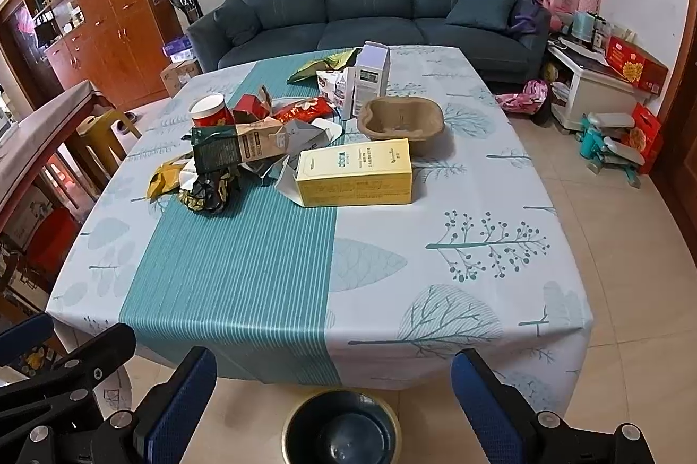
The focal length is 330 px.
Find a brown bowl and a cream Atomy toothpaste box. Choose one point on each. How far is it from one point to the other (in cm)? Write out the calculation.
Brown bowl: pixel (414, 119), depth ≈ 38.7 cm
Cream Atomy toothpaste box: pixel (372, 172), depth ≈ 30.6 cm
Gap across the image ≈ 12.1 cm
Depth gap = 38.7 - 30.6 = 8.1 cm
Total distance = √(gap across the image² + depth gap²) = √(12.1² + 8.1²) = 14.6 cm
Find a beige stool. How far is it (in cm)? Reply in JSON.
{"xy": [95, 133], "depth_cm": 134.7}
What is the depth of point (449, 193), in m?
0.332
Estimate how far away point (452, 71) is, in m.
0.510
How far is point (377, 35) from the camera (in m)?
1.443
